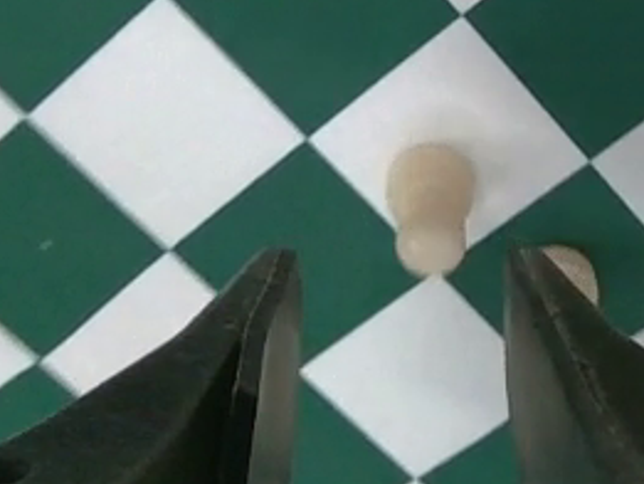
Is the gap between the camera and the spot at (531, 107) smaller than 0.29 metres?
yes
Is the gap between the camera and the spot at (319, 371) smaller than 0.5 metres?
yes
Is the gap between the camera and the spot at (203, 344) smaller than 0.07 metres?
no
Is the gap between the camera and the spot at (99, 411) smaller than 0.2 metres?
yes
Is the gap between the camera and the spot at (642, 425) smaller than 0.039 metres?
no
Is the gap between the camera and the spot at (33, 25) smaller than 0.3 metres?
yes
